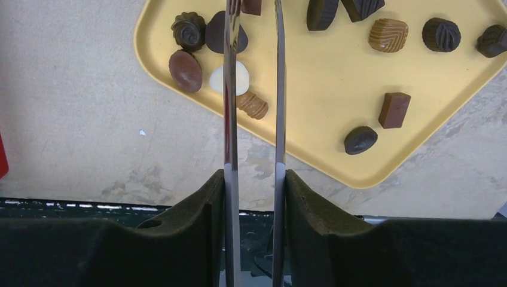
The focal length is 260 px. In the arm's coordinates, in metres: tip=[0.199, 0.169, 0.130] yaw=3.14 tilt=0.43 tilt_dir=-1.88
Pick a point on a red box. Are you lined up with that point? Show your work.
Red box: pixel (4, 167)
Where the gripper would land: (241, 110)
Error right in the picture ≈ -0.234 m
Error up in the picture ≈ -0.051 m
Picture right, in the arm's axes = (cos(yaw), sin(yaw)) = (cos(3.14), sin(3.14)) = (-1.000, 0.002)
Picture up, in the arm's axes = (-sin(yaw), cos(yaw)) = (-0.002, -1.000)
Move = error right * picture right + error up * picture up = -0.234 * (-1.000, 0.002) + (-0.051) * (-0.002, -1.000) = (0.234, 0.051) m
Target = tip + move = (0.199, 0.169) + (0.234, 0.051) = (0.433, 0.220) m
Length of the move = sqrt(0.234^2 + 0.051^2) = 0.239 m
Lined up (within 0.02 m)? 0.239 >= 0.02, so no
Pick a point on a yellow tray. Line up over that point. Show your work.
Yellow tray: pixel (342, 75)
Where the gripper would land: (241, 110)
Error right in the picture ≈ 0.100 m
Error up in the picture ≈ 0.027 m
Picture right, in the arm's axes = (cos(yaw), sin(yaw)) = (cos(3.14), sin(3.14)) = (-1.000, 0.002)
Picture up, in the arm's axes = (-sin(yaw), cos(yaw)) = (-0.002, -1.000)
Move = error right * picture right + error up * picture up = 0.100 * (-1.000, 0.002) + 0.027 * (-0.002, -1.000) = (-0.100, -0.027) m
Target = tip + move = (0.199, 0.169) + (-0.100, -0.027) = (0.099, 0.142) m
Length of the move = sqrt((-0.100)^2 + (-0.027)^2) = 0.104 m
Already lined up (within 0.02 m)? 0.104 >= 0.02, so no
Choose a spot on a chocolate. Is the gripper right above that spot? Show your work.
Chocolate: pixel (440, 30)
Where the gripper would land: (241, 110)
Error right in the picture ≈ 0.179 m
Error up in the picture ≈ 0.068 m
Picture right, in the arm's axes = (cos(yaw), sin(yaw)) = (cos(3.14), sin(3.14)) = (-1.000, 0.002)
Picture up, in the arm's axes = (-sin(yaw), cos(yaw)) = (-0.002, -1.000)
Move = error right * picture right + error up * picture up = 0.179 * (-1.000, 0.002) + 0.068 * (-0.002, -1.000) = (-0.179, -0.068) m
Target = tip + move = (0.199, 0.169) + (-0.179, -0.068) = (0.020, 0.101) m
Length of the move = sqrt((-0.179)^2 + (-0.068)^2) = 0.191 m
Lined up (within 0.02 m)? 0.191 >= 0.02, so no
